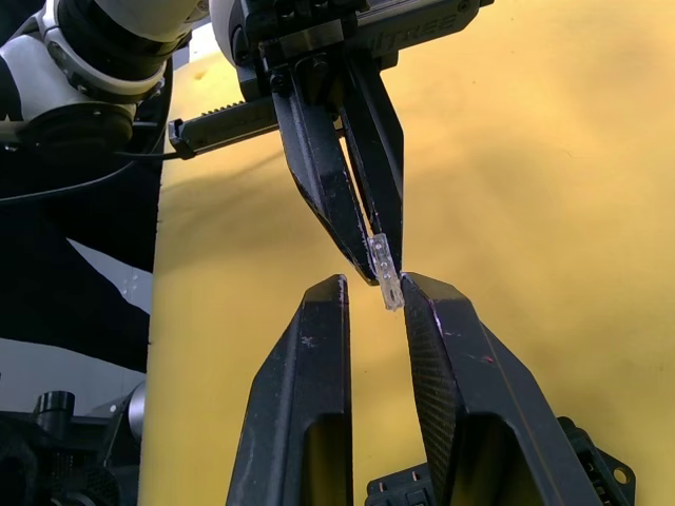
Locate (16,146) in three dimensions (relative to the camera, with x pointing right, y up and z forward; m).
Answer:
(-0.216, 0.070, 0.277)

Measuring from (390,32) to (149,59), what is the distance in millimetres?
172

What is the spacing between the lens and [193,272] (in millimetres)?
306

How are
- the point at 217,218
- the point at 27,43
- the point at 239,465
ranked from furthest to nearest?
the point at 217,218
the point at 27,43
the point at 239,465

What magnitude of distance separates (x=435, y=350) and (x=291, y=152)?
75 mm

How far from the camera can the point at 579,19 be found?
0.318 m

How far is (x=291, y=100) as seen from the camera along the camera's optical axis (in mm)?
126

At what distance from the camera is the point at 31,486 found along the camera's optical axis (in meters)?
0.265

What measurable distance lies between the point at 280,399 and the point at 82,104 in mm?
266

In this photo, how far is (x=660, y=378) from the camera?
0.566 ft

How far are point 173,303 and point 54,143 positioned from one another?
0.132m

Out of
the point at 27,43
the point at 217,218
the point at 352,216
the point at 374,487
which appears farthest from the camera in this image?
the point at 217,218

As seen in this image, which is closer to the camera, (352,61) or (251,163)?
(352,61)

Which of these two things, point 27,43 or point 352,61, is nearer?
point 352,61

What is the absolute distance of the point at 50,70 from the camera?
0.245 metres

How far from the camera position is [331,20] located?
0.388 ft

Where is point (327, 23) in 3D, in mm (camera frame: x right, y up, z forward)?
(-2, 65, 118)

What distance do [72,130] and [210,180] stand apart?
0.112 meters

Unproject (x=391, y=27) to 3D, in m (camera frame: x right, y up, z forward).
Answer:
(0.017, 0.068, 0.126)

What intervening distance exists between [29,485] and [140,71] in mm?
273

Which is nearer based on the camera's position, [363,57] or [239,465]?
[239,465]

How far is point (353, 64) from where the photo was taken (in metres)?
0.129

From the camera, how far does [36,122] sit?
0.255 metres
